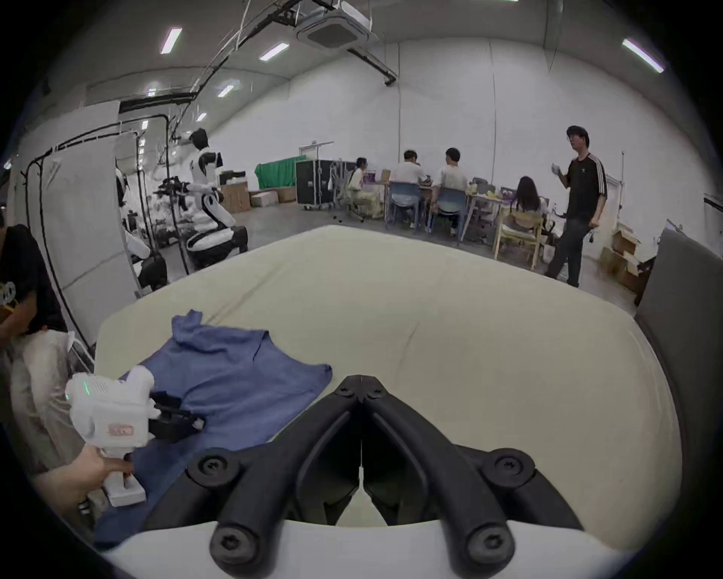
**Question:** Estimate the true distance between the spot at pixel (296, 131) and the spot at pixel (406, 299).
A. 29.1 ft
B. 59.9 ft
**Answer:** A

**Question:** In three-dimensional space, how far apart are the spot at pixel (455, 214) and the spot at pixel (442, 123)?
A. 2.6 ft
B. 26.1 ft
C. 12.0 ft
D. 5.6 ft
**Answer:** C

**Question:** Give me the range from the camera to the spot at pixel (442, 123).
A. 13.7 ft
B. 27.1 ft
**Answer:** A

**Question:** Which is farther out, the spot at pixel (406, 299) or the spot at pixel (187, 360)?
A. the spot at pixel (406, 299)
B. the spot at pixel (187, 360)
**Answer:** A

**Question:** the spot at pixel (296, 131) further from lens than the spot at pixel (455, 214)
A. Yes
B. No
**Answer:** A

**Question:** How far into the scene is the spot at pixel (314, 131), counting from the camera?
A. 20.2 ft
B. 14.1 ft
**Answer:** A

